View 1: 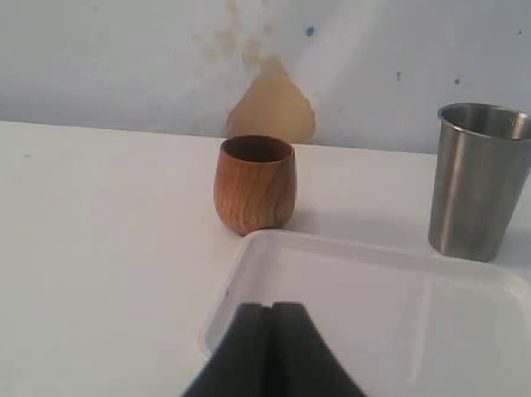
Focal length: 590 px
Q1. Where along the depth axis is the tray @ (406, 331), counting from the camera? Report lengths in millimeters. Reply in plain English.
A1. Maybe 420 mm.

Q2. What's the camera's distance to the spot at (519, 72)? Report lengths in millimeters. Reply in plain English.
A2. I'd say 699 mm.

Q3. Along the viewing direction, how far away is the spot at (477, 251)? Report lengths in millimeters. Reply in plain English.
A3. The camera is 499 mm from the spot at (477, 251).

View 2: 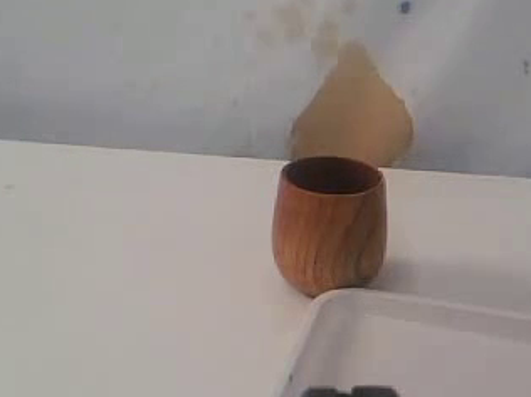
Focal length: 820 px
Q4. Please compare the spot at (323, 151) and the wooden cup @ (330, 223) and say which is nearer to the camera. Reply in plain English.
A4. the wooden cup @ (330, 223)

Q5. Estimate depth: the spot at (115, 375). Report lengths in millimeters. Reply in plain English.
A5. Approximately 455 mm.

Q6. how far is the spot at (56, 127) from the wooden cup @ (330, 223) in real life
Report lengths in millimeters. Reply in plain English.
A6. My estimate is 427 mm.

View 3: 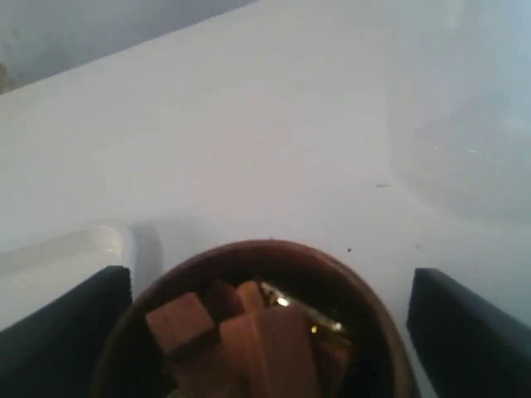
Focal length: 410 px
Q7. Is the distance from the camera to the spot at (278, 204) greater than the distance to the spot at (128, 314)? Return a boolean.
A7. True

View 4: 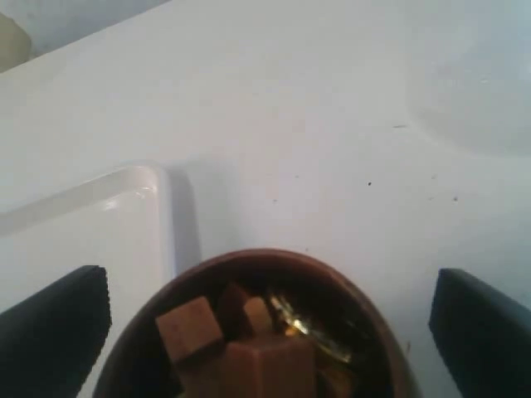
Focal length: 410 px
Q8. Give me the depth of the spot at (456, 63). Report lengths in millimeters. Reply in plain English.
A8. Roughly 262 mm from the viewpoint.

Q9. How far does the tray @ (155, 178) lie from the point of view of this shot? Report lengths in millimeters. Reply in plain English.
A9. 246 mm or so.

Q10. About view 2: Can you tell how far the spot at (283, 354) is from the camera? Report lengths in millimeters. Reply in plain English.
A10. About 473 mm.

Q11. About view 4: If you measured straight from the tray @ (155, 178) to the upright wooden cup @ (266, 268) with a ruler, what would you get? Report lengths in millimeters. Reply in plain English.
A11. Best guess: 158 mm.

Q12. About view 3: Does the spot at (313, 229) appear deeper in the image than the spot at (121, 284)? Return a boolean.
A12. True

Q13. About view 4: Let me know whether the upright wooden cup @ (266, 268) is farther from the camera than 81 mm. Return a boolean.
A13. True

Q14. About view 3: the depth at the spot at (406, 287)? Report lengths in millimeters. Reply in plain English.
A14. Close to 175 mm.

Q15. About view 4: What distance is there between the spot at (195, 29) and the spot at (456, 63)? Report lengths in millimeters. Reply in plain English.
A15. It comes to 245 mm.

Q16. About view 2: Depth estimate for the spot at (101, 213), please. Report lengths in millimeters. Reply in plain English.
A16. Looks like 643 mm.

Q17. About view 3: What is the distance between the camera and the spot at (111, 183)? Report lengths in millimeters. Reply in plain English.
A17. Depth: 273 mm.

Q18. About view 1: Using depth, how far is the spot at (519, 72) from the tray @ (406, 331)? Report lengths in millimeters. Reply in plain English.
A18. It comes to 421 mm.

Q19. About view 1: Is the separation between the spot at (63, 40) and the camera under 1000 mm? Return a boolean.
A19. True

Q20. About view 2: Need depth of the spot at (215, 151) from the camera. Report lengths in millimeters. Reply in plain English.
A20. Somewhere near 809 mm.

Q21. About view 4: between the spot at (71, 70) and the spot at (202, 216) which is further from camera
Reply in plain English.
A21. It's the spot at (71, 70).

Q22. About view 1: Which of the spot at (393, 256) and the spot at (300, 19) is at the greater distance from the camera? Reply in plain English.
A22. It would be the spot at (300, 19).

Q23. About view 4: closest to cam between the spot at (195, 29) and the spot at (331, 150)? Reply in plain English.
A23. That would be the spot at (331, 150).

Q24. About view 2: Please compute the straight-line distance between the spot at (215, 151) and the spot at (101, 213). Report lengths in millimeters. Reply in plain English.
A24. Around 191 mm.

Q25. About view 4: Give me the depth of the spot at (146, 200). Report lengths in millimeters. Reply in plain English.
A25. It's roughly 244 mm from the lens.

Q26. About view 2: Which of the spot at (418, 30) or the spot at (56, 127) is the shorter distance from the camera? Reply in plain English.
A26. It's the spot at (418, 30).

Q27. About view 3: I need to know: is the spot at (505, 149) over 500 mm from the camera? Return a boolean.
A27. False

